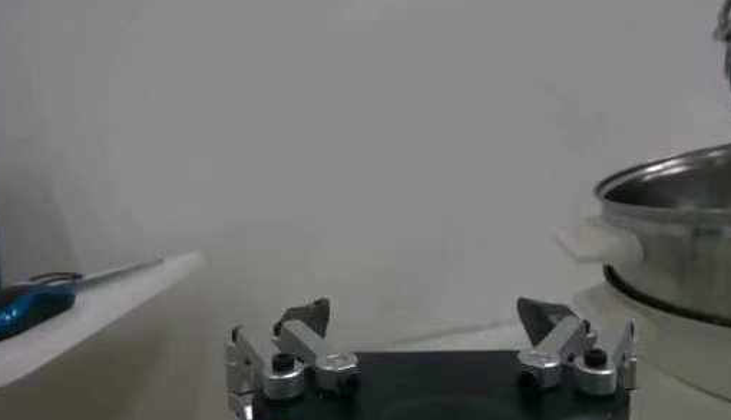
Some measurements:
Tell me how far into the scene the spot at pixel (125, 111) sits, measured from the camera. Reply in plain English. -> Approximately 0.721 metres.
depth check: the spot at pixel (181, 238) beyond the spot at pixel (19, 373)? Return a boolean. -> True
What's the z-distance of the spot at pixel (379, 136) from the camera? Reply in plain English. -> Roughly 0.665 metres.
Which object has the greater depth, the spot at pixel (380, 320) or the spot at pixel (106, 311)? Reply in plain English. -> The spot at pixel (380, 320) is further.
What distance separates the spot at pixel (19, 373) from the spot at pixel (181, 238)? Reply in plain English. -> Straight line: 0.386 metres.
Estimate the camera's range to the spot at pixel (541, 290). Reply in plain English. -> 0.672 metres.
